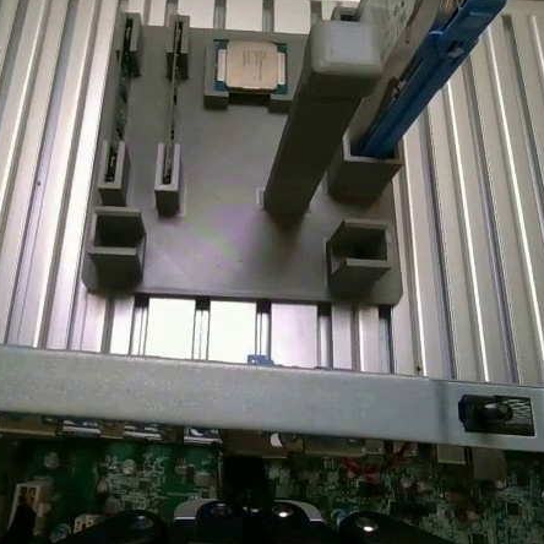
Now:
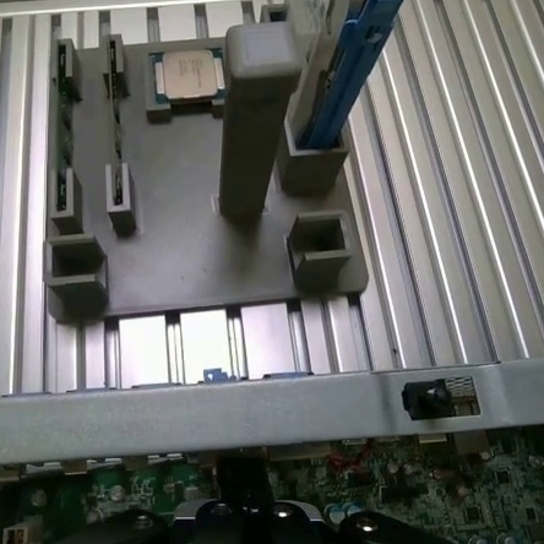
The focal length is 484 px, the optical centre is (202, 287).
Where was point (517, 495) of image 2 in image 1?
[525, 529]
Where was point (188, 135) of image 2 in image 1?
[241, 125]
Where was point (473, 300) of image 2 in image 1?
[503, 330]
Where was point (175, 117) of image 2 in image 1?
[232, 106]
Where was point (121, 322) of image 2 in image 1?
[152, 301]
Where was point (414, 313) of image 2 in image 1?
[443, 334]
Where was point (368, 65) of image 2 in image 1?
[442, 79]
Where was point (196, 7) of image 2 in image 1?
[264, 0]
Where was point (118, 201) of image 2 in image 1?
[166, 181]
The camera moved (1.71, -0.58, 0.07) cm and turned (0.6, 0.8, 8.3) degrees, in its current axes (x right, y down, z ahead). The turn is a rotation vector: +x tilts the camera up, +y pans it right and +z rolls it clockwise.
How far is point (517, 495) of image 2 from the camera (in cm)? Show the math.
In image 1: (525, 529)
Lens distortion: small
Without the rotation = (525, 529) rotated by (-0.6, -0.8, -8.3) degrees = (548, 484)
Shift in x = 548 − 517 = 31 px
Pixels from centre = 548 − 202 = 346 px
Depth = (focal length × move right − pixels from centre × move ahead) ÷ shift = (484 × 1.71 − 346 × 0.07) ÷ 31 = (827.64 − 24.22) ÷ 31 = 803.42 ÷ 31 = 25.9 cm
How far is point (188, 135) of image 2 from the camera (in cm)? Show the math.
In image 1: (241, 125)
Lens distortion: small
Without the rotation = (241, 125) rotated by (-0.6, -0.8, -8.3) degrees = (211, 127)
Shift in x = 211 − 188 = 23 px
Pixels from centre = 211 − 202 = 9 px
Depth = (focal length × move right − pixels from centre × move ahead) ÷ shift = (484 × 1.71 − 9 × 0.07) ÷ 23 = (827.64 − 0.63) ÷ 23 = 827.01 ÷ 23 = 36.0 cm
